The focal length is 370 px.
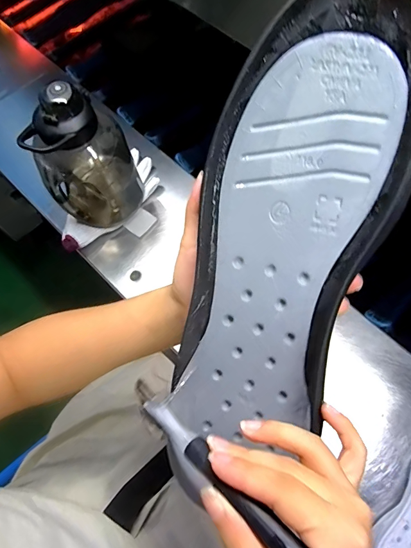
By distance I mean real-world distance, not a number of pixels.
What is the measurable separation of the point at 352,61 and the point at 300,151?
0.186ft

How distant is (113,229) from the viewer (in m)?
0.629

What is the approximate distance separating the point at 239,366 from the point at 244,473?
85 mm

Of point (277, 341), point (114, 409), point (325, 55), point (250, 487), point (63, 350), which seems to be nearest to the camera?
point (250, 487)

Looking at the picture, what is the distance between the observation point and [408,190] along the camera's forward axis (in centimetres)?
20.7

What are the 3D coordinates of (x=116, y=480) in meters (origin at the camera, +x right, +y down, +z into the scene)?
(-0.088, 0.207, 0.376)

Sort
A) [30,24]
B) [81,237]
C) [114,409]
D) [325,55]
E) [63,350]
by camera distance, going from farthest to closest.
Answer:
[30,24] → [81,237] → [114,409] → [63,350] → [325,55]

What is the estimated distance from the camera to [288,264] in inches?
9.67

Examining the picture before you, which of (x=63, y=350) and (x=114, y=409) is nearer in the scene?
(x=63, y=350)

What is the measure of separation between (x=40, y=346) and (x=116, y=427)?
0.685 ft

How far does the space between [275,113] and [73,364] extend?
0.256 meters

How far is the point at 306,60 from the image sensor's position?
216 mm

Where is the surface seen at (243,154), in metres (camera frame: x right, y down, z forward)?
(0.026, -0.081, 0.247)

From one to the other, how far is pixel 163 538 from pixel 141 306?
0.218m

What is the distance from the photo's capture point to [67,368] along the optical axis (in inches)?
12.70

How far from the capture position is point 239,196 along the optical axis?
254 millimetres

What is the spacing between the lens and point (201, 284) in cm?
26.0

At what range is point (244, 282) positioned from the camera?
0.257 meters

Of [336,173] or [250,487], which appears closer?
[250,487]

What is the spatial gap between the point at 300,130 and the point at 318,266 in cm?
8.9

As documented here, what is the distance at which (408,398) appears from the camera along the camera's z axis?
0.486 metres

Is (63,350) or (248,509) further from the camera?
(63,350)

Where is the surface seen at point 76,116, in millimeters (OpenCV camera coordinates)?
(-160, -197, 471)
